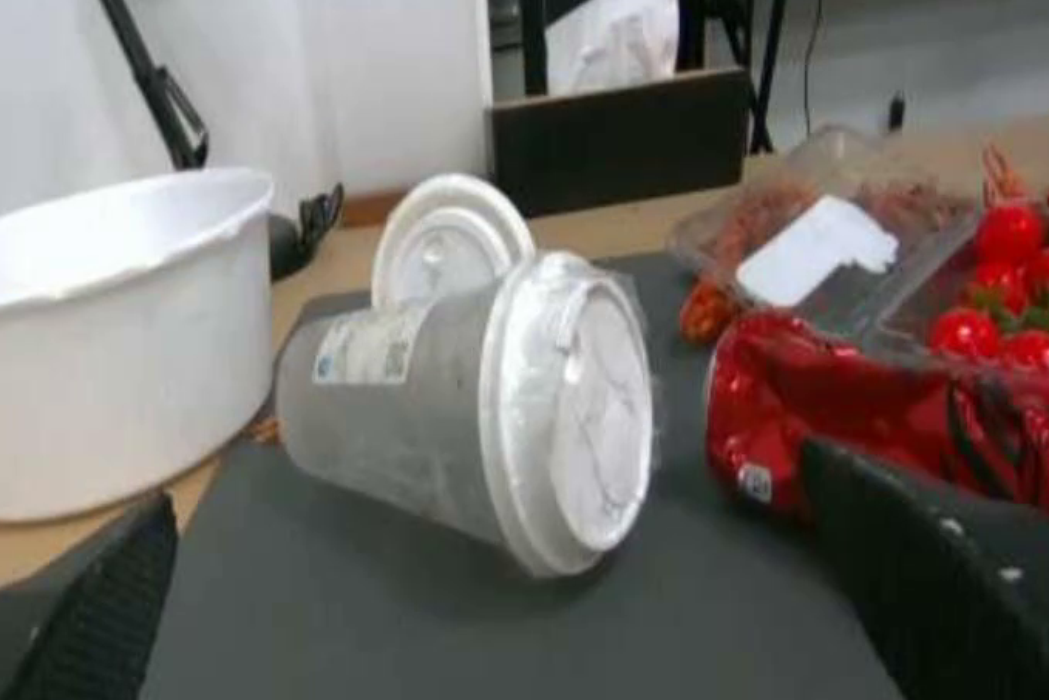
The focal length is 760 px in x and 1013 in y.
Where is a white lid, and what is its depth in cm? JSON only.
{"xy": [453, 237], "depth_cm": 36.7}
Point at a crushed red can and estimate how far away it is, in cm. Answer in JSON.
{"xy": [784, 383], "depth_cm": 26.4}
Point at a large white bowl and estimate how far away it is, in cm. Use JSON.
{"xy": [73, 345], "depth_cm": 32.7}
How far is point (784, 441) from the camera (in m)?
0.266
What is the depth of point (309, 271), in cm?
65.1
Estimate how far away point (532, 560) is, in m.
0.249
